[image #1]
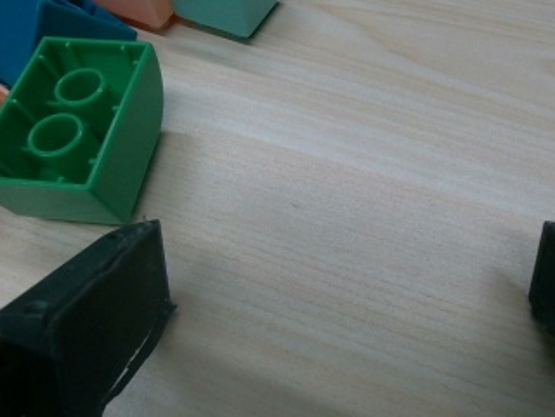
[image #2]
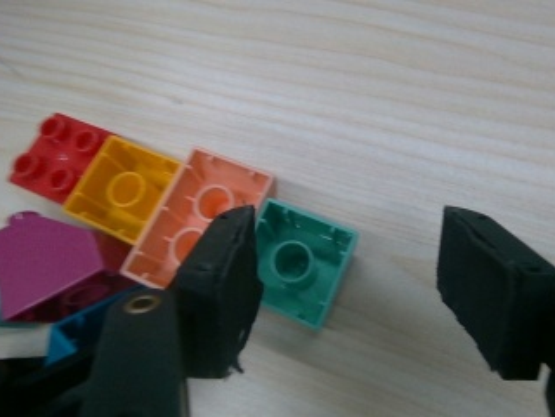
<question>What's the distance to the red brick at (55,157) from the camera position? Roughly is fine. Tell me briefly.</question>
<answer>Somewhere near 5 in.</answer>
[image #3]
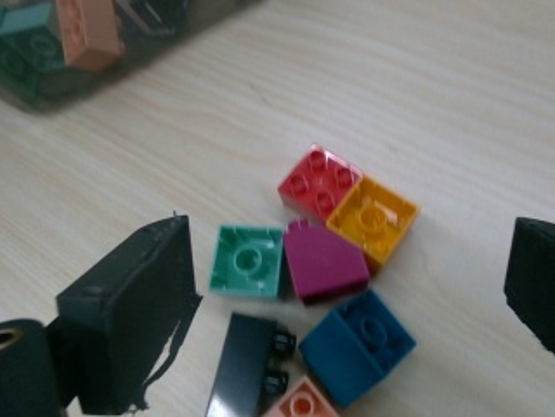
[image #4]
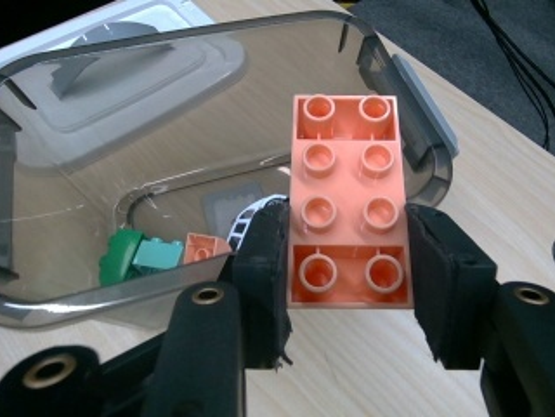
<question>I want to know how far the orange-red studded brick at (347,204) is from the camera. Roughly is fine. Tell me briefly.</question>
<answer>The orange-red studded brick at (347,204) sits about 5 in away.</answer>
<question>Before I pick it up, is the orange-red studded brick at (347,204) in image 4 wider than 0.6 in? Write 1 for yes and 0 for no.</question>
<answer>1</answer>
